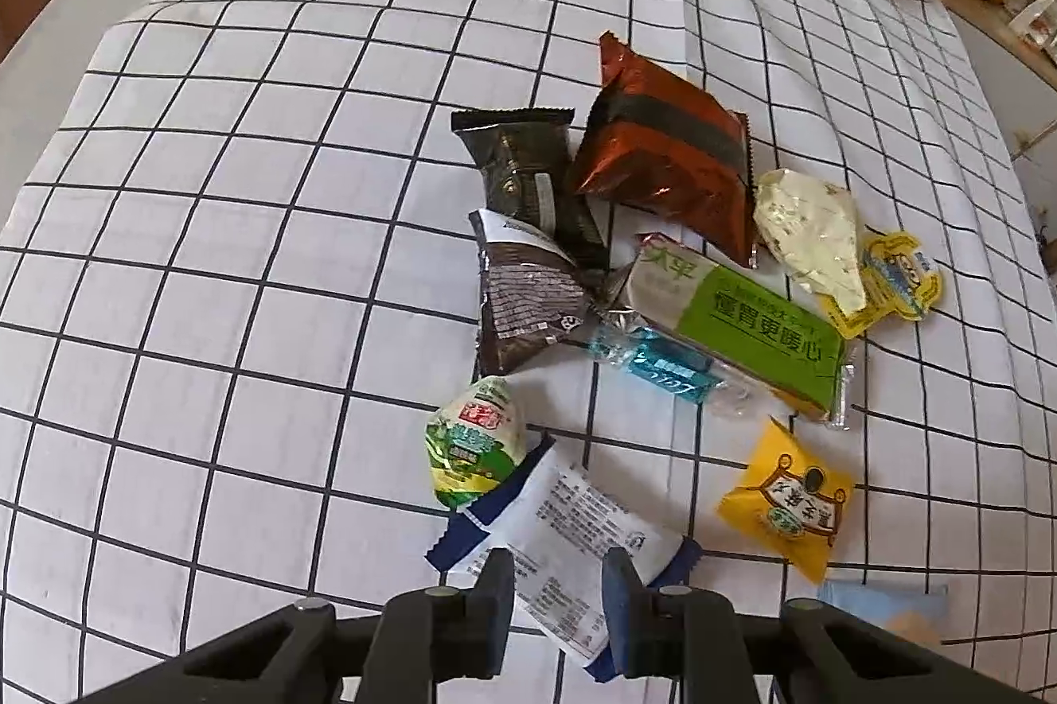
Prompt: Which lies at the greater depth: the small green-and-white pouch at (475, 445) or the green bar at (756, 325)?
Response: The green bar

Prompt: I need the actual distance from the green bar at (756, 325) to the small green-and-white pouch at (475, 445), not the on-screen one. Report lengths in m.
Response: About 0.128m

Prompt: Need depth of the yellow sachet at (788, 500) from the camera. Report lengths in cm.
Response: About 22.4cm

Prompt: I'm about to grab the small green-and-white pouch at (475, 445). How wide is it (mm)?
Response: About 38mm

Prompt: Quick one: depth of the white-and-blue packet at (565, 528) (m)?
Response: About 0.211m

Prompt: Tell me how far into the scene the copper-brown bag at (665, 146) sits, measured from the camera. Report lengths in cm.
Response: About 22.1cm

